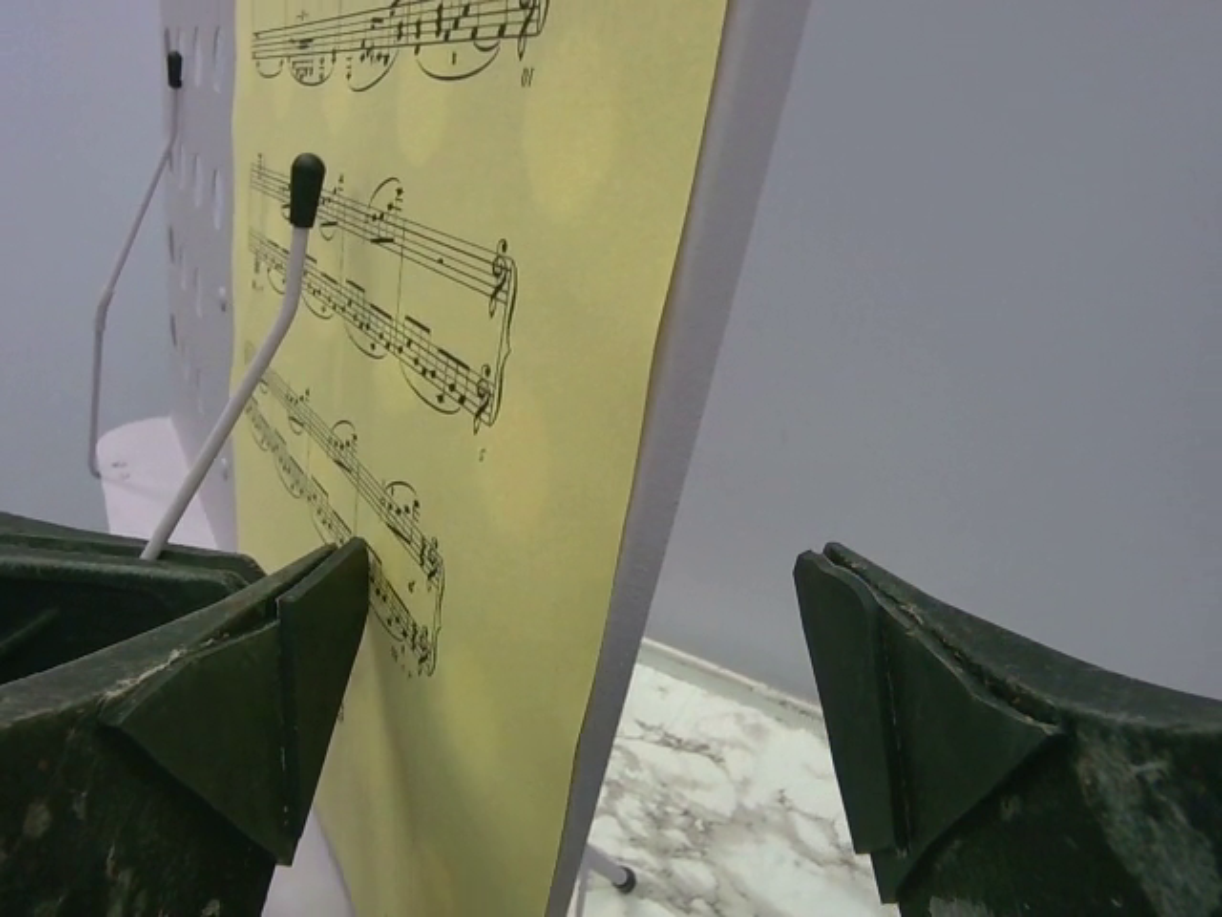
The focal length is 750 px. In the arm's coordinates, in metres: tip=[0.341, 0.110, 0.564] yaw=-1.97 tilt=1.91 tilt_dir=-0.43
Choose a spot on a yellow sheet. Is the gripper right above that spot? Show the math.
Yellow sheet: pixel (447, 409)
Where the gripper would land: (587, 562)
Gap right in the picture ~ -0.016 m
Gap up in the picture ~ -0.013 m (measured in the arm's xy plane; from this camera angle, the point appears above the landing spot)
Picture right, in the arm's axes = (cos(yaw), sin(yaw)) = (cos(-1.97), sin(-1.97)) = (-0.389, -0.921)
Picture up, in the arm's axes = (-sin(yaw), cos(yaw)) = (0.921, -0.389)
Move = gap right * picture right + gap up * picture up = -0.016 * (-0.389, -0.921) + (-0.013) * (0.921, -0.389) = (-0.006, 0.020) m
Goal = tip + move = (0.341, 0.110) + (-0.006, 0.020) = (0.335, 0.130) m
Length of the move = sqrt((-0.006)**2 + 0.020**2) = 0.021 m
Lined up (within 0.02 m)? 0.021 >= 0.02, so no
